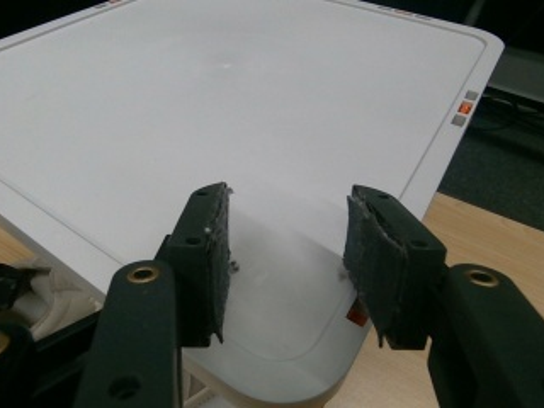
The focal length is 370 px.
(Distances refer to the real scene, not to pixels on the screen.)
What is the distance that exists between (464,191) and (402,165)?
53.74 inches

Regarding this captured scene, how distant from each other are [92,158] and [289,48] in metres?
0.13

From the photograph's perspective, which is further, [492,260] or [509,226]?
[509,226]

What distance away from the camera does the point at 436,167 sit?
144 mm

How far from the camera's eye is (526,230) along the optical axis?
0.36m

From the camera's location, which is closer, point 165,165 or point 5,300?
point 165,165

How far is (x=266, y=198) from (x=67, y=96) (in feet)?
0.38

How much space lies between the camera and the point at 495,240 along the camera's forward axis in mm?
346

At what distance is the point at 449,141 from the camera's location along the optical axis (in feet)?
0.51

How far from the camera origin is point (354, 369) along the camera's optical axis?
0.840 ft

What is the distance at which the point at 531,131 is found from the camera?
163.2 centimetres

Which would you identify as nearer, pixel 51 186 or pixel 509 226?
pixel 51 186

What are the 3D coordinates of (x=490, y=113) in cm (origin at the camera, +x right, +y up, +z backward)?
(99.3, 41.4, -171.4)

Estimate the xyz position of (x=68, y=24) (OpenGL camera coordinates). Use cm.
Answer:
(-13.2, 11.6, -23.2)

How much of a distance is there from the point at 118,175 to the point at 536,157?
1.78 m

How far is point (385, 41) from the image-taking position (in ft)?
0.75

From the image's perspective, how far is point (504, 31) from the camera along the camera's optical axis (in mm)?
1418
